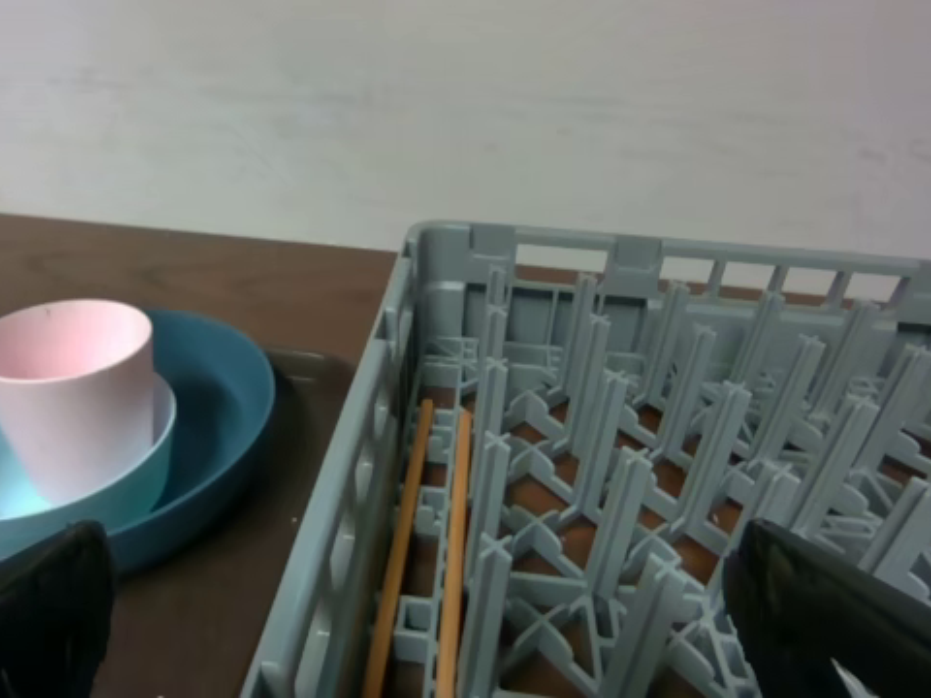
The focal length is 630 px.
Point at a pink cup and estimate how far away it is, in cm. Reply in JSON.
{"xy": [61, 357], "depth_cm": 30.9}
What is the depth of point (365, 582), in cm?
24.2
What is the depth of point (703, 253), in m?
0.403
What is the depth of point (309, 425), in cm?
38.0
